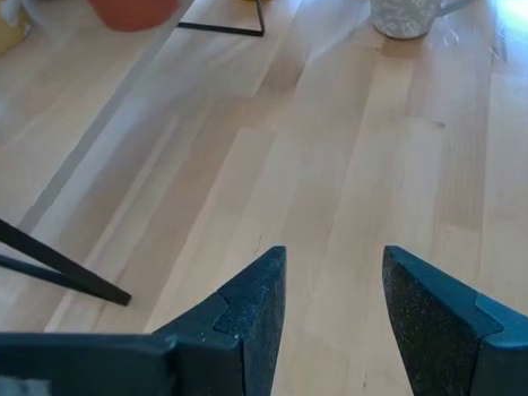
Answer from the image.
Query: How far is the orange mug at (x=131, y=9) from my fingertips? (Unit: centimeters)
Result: 30.9 cm
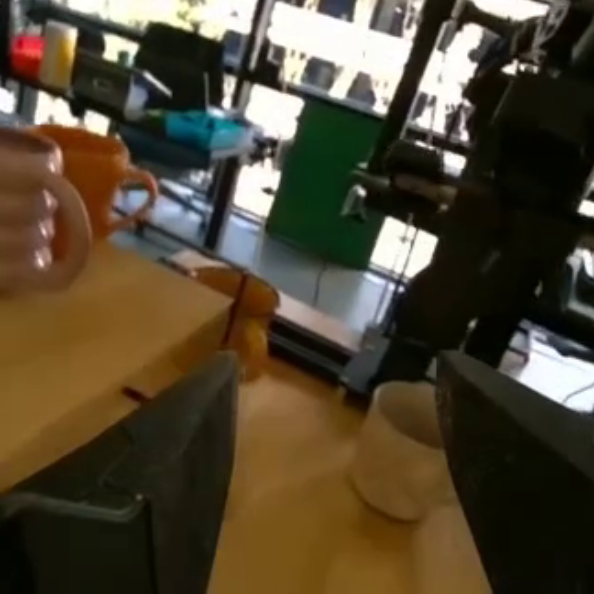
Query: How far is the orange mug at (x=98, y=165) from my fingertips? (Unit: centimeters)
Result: 42.3 cm
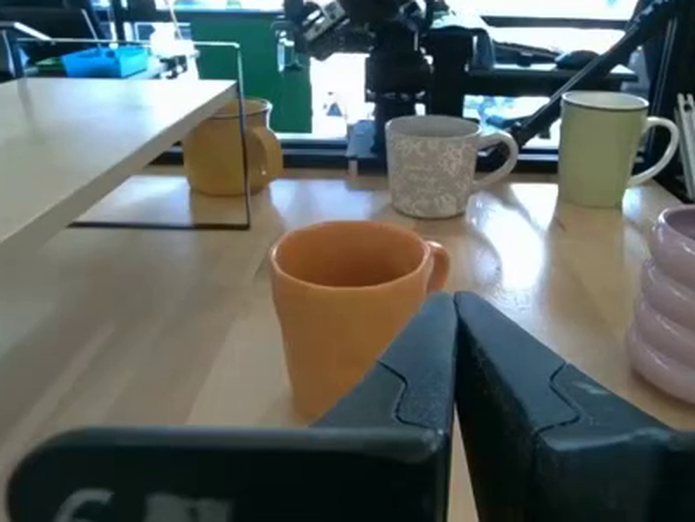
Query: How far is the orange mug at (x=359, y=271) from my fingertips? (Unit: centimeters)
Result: 23.1 cm
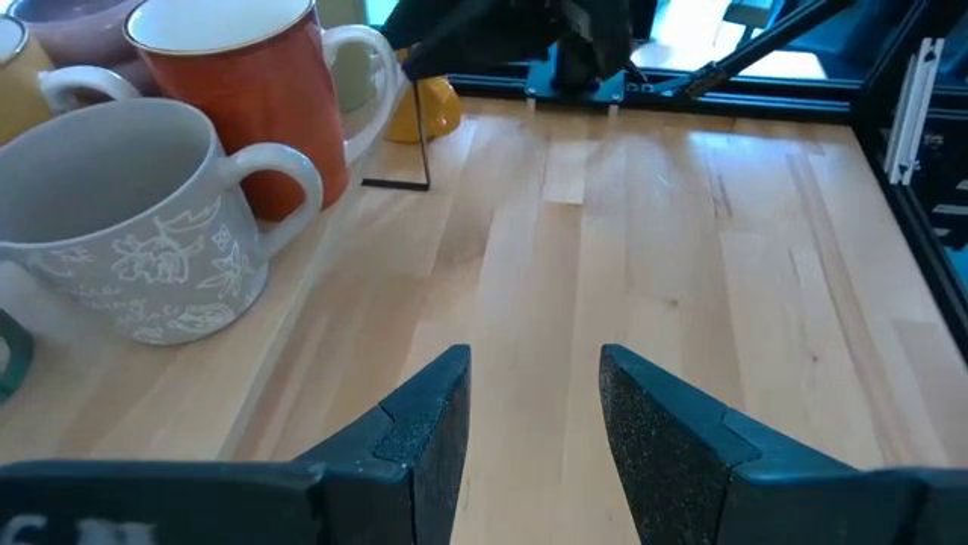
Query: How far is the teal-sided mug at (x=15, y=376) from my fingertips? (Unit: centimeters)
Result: 29.8 cm
